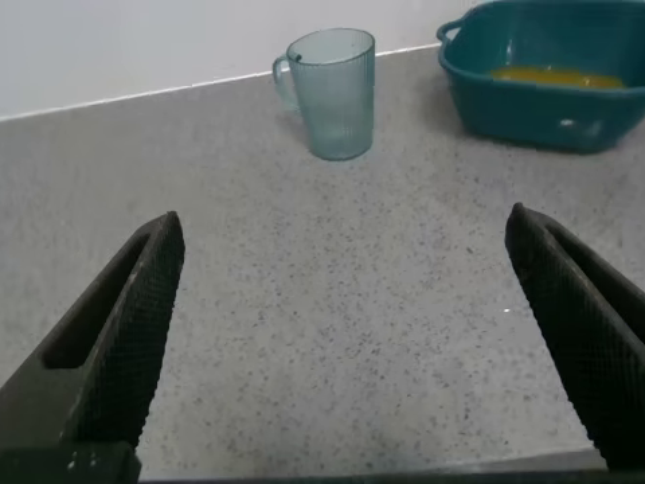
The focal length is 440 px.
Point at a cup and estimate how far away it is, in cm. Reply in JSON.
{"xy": [335, 93], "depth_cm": 40.1}
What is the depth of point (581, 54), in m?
0.489
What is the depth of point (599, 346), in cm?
8.4
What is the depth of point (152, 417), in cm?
28.5
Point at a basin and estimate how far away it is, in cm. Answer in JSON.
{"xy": [565, 114], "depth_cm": 36.9}
